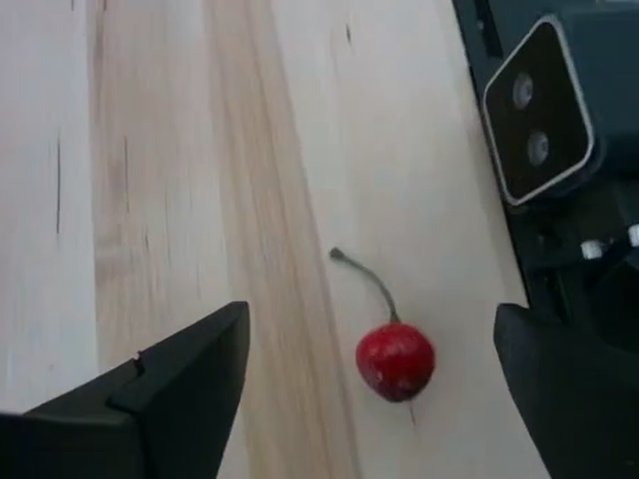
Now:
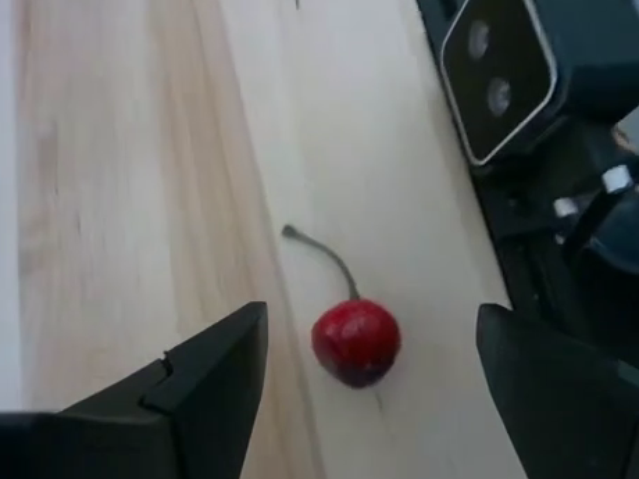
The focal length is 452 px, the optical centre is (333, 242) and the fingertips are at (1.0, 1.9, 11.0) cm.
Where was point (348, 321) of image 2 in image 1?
[388, 342]
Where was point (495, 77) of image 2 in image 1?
[536, 129]
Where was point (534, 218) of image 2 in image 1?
[561, 253]
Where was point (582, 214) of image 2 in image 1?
[608, 248]
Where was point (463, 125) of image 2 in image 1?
[501, 166]
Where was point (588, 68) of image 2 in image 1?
[623, 136]
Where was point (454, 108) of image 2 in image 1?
[494, 150]
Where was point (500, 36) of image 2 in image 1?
[543, 93]
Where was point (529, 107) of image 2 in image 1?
[567, 165]
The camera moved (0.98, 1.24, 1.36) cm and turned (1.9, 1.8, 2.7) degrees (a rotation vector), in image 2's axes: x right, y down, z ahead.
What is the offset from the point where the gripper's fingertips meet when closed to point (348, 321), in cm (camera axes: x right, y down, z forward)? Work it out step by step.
In image 1: (388, 342)
Lens distortion: small
Corrected for the turn = (388, 342) rotated by (-1.9, -1.8, -2.7) degrees = (379, 355)
Parallax in y = 355 - 321 = 34 px
Pixels from centre = 355 - 242 = 113 px
Depth = (focal length * move down - pixels from centre * move ahead) / parallax = (452 * 1.24 - 113 * 1.36) / 34 = (560.48 - 153.68) / 34 = 406.8 / 34 = 12.0 cm
Right of the camera = (x - centre x) * depth / focal length = (348 - 333) * 12.0 / 452 = 0.4 cm
Down from the camera = (y - centre y) * depth / focal length = (321 - 242) * 12.0 / 452 = 2.1 cm
From the fingertips = (right, down, depth) - fingertips = (0.4, 2.1, 12.0) - (1.0, 1.9, 11.0) = (-0.6, 0.2, 1.0) cm
Would the fingertips close on that exact spot? maybe
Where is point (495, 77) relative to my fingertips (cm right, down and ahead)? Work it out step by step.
In image 1: (536, 129)
Lens distortion: small
Corrected for the turn = (536, 129) rotated by (-1.9, -1.8, -2.7) degrees = (513, 137)
Parallax in y = 137 - 77 = 60 px
Pixels from centre = 137 - 242 = -105 px
Depth = (focal length * move down - pixels from centre * move ahead) / parallax = (452 * 1.24 - (-105) * 1.36) / 60 = (560.48 - (-142.8)) / 60 = 703.28 / 60 = 11.7 cm
Right of the camera = (x - centre x) * depth / focal length = (495 - 333) * 11.7 / 452 = 4.2 cm
Down from the camera = (y - centre y) * depth / focal length = (77 - 242) * 11.7 / 452 = -4.3 cm
From the fingertips = (right, down, depth) - fingertips = (4.2, -4.3, 11.7) - (1.0, 1.9, 11.0) = (3.2, -6.2, 0.7) cm
Would the fingertips close on that exact spot? no
